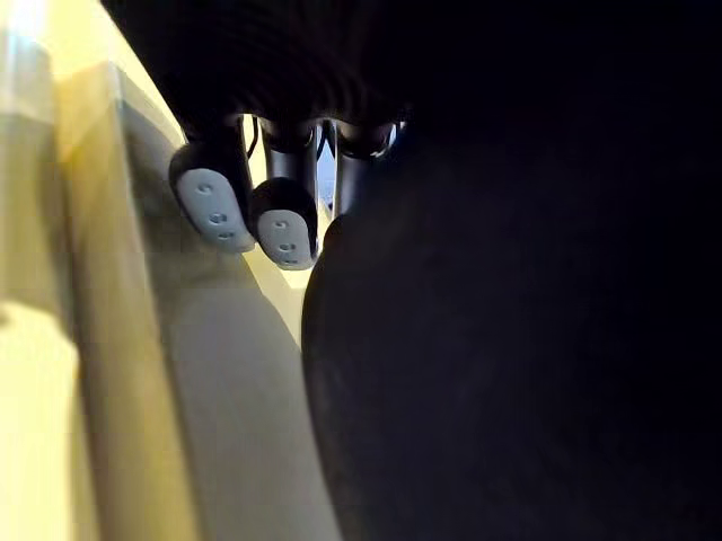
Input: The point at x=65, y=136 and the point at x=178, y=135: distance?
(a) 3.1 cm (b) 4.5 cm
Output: (a) 3.1 cm
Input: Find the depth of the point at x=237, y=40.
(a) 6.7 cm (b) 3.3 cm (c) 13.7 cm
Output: (a) 6.7 cm
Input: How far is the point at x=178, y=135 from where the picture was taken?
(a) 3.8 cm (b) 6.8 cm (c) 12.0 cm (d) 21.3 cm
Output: (c) 12.0 cm
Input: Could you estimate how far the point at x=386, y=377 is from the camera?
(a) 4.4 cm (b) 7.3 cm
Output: (b) 7.3 cm
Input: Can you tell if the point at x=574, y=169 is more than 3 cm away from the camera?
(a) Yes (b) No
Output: (a) Yes
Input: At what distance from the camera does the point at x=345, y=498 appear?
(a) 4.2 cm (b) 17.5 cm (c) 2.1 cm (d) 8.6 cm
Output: (d) 8.6 cm
